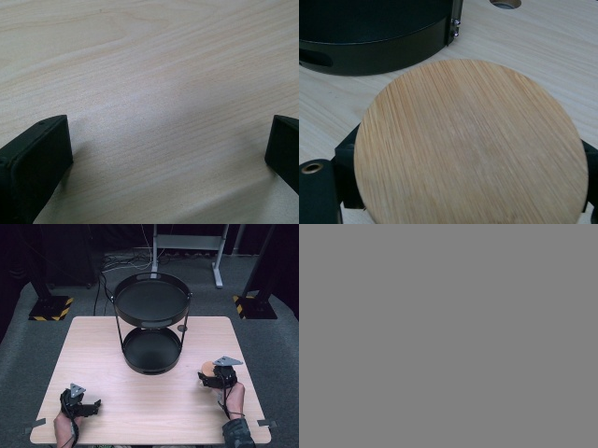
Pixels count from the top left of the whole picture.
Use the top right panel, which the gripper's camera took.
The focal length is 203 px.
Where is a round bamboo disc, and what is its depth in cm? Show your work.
Location: (470, 144)
Opposite edges: (356, 142), (581, 142)
Span in the image = 581 - 356 = 225 px
Physical span ≈ 7.7 cm
Depth = focal length * physical span / span in the image = 203 * 7.7 / 225 = 6.9 cm
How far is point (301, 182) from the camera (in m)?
0.06
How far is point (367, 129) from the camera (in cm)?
7.2
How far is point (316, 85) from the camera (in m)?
0.21
